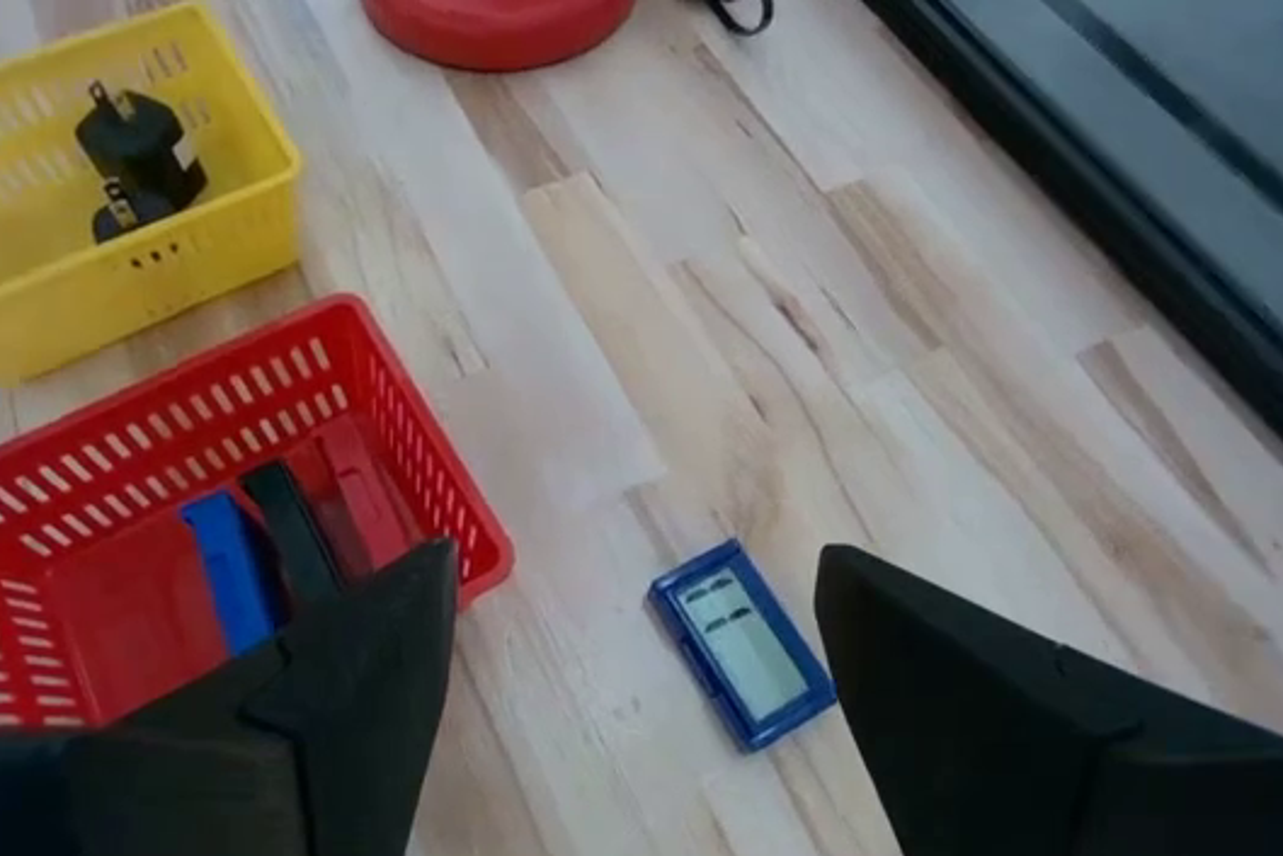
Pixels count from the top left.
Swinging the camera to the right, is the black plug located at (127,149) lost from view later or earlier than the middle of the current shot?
earlier
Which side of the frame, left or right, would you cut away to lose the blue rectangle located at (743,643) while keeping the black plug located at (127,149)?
right
